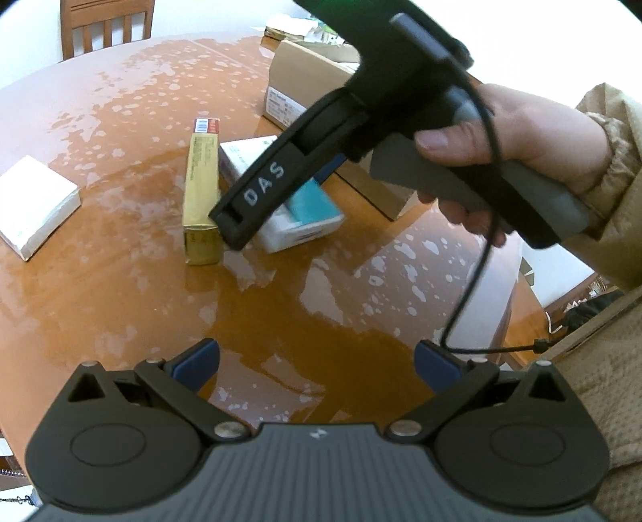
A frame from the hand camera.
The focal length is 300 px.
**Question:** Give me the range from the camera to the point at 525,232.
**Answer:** 5 inches

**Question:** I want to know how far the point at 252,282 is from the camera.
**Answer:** 8 inches

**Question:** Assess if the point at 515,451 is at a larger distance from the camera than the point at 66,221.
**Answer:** no

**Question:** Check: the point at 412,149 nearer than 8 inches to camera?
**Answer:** yes

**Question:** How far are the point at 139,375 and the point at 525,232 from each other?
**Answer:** 7 inches

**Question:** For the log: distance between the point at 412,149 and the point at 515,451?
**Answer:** 6 inches

